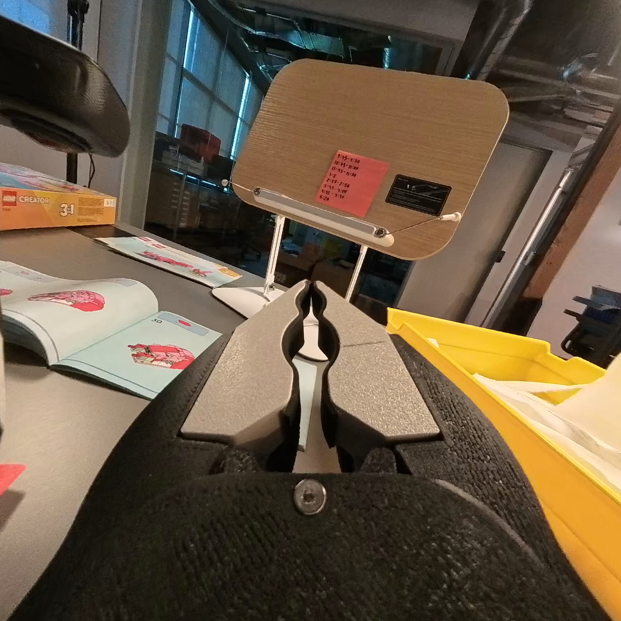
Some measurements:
Depth of the surface at (453, 416) from the viewer, in centimetres? 6.8 centimeters
What is the distance between the surface at (136, 165) and the surface at (457, 204), measured point to point, in centimetres? 383.8 centimeters
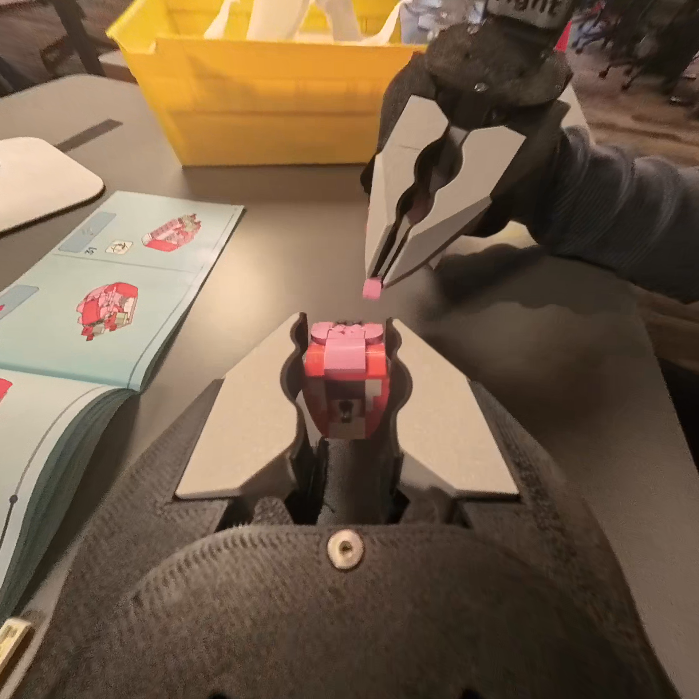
Depth of the surface at (0, 220) from the viewer, in centimetres? 24.3 centimeters
What is the distance between the surface at (0, 220) and the surface at (305, 135), measured point to point, in centimetres? 27.7 centimeters
